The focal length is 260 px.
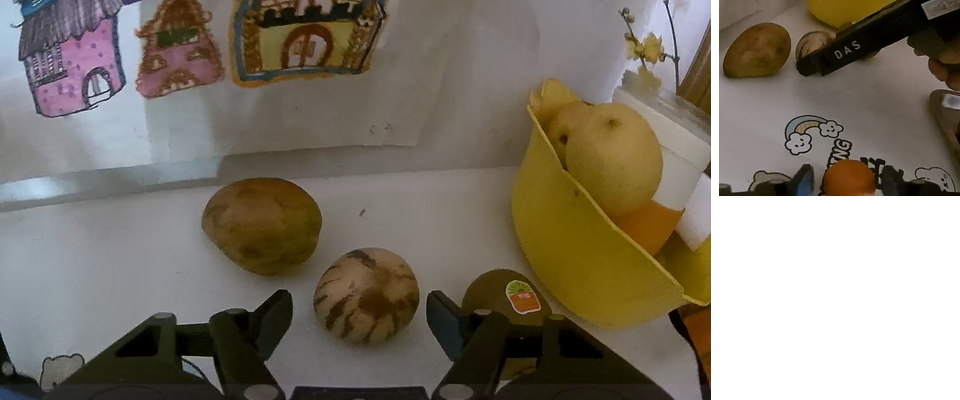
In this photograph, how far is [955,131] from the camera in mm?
259

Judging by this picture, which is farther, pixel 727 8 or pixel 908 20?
pixel 727 8

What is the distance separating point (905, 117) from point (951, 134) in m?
0.05

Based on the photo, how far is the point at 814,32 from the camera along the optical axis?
0.27 m

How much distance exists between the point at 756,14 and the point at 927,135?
26.7 cm

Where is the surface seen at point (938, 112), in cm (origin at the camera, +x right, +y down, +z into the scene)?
(11.0, 1.6, 26.8)

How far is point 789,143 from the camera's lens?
188 mm

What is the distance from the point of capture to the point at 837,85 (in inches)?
10.86

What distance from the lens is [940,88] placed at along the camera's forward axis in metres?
0.34

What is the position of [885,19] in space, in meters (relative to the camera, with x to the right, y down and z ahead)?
(0.030, -0.051, 0.159)

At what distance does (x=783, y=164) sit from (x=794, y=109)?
0.06 meters

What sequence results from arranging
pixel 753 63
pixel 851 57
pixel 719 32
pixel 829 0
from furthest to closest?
1. pixel 829 0
2. pixel 719 32
3. pixel 753 63
4. pixel 851 57

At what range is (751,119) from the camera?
0.20 m

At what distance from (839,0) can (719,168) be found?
11.39 inches

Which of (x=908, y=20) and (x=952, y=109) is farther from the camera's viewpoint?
(x=952, y=109)

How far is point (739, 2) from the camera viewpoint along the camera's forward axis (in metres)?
0.26

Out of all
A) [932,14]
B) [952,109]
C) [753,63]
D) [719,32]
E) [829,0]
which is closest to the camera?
[932,14]

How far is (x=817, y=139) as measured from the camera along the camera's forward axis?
0.20m

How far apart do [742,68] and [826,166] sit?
120 millimetres

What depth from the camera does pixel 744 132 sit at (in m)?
0.18

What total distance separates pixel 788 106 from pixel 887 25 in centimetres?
11.3

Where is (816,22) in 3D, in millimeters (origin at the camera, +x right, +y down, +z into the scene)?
(-39, -125, 410)

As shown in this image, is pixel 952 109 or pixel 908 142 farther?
pixel 952 109
